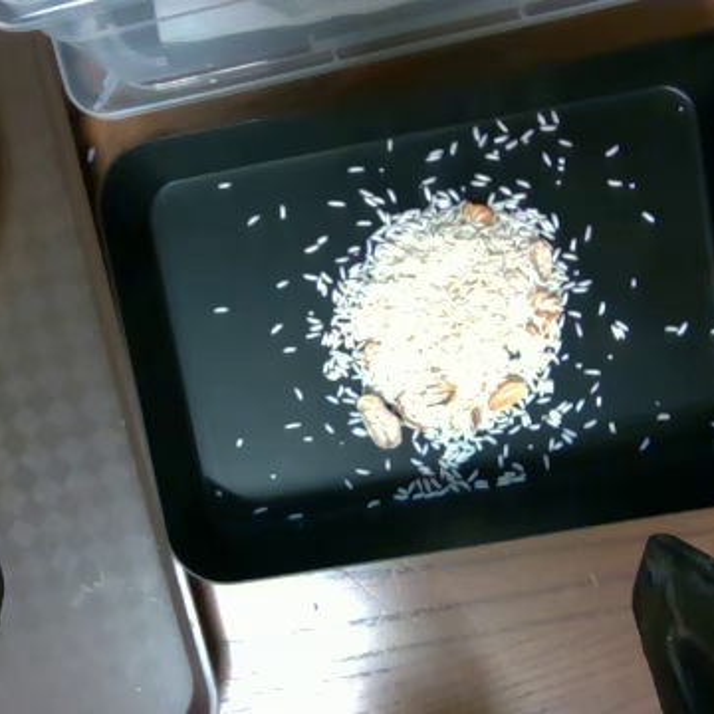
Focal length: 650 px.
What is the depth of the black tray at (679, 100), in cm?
28.4
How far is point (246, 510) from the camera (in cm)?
30.9
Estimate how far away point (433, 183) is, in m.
0.29
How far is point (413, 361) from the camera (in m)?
0.29
